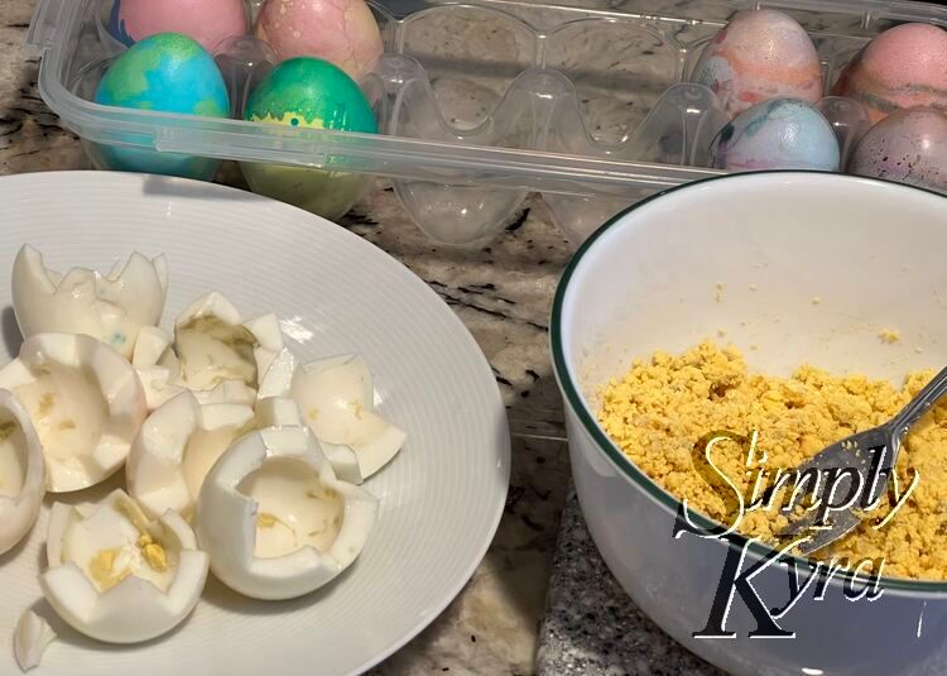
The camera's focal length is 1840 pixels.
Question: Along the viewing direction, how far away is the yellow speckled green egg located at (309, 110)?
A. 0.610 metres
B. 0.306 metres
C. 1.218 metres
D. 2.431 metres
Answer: A. 0.610 metres

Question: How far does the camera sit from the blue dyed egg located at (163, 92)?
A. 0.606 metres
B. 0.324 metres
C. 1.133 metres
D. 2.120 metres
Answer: A. 0.606 metres

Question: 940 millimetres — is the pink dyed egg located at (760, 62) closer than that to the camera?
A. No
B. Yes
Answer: B. Yes

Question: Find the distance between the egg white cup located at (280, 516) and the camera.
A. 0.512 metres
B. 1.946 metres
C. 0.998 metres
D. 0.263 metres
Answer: A. 0.512 metres

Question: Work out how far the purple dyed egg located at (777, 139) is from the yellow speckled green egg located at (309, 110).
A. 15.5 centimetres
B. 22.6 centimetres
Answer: A. 15.5 centimetres

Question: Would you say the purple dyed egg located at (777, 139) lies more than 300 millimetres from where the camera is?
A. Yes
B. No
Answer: A. Yes

